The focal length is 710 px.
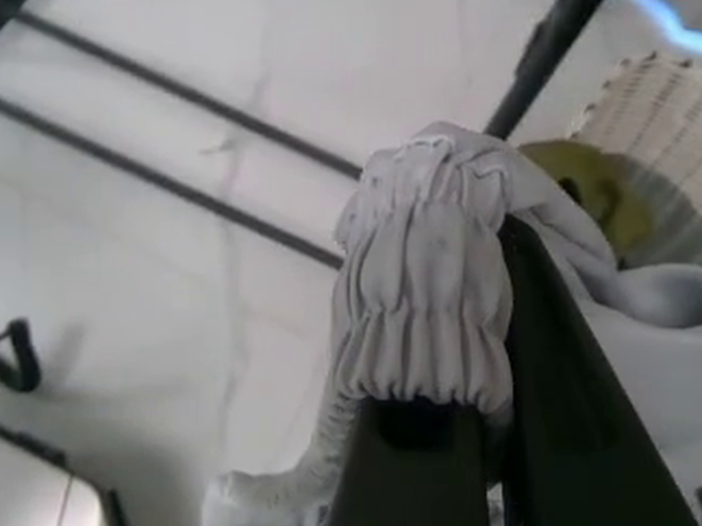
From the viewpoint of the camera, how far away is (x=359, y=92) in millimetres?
1112

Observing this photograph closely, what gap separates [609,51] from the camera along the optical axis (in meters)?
1.206

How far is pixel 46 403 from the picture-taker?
904 mm

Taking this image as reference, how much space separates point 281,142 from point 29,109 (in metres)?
0.357

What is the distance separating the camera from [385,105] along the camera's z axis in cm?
111.1

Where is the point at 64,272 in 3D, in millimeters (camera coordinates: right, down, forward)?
(-378, 13, 963)

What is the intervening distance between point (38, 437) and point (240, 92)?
1.818ft

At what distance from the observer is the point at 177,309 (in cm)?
96.6

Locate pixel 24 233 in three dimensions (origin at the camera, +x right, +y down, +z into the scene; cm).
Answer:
(-43.3, -4.0, 97.2)

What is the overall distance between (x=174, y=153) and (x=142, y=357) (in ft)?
0.982

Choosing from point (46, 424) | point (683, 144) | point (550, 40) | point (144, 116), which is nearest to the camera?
point (550, 40)

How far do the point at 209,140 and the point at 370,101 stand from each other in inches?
10.11

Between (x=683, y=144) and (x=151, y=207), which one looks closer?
(x=683, y=144)

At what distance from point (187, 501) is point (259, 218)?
0.388 meters

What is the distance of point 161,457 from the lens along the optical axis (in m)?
0.903

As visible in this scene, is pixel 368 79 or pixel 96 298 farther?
pixel 368 79

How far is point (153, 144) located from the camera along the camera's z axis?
3.409 ft

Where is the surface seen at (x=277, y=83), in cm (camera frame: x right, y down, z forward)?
(-11.2, -27.9, 109.8)

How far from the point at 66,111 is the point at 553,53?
0.745m

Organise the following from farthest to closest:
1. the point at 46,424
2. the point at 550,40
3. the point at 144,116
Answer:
1. the point at 144,116
2. the point at 46,424
3. the point at 550,40

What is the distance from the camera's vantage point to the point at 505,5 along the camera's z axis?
1.210 metres

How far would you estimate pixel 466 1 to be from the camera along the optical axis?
3.942ft

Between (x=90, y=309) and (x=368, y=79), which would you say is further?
(x=368, y=79)
